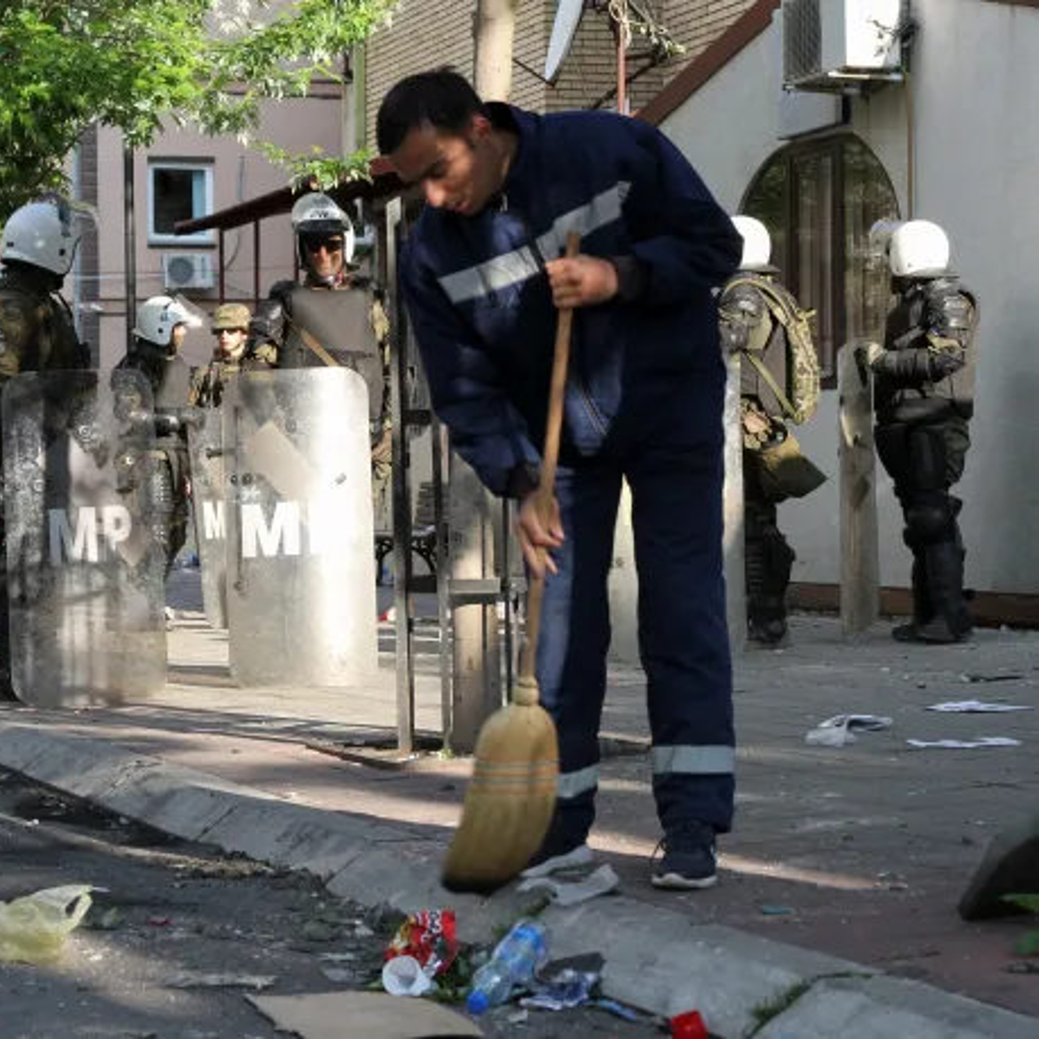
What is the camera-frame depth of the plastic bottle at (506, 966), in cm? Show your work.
Opposite edges: (542, 925), (474, 1013)
Actual span across the view ≈ 22.4 cm
Span in the image = sqrt((542 - 474)^2 + (1013 - 925)^2) = 111 px
Focal length ≈ 2660 px
Distance = focal length * actual span / span in the image = 2660 * 22.4 / 111 = 536.8 cm
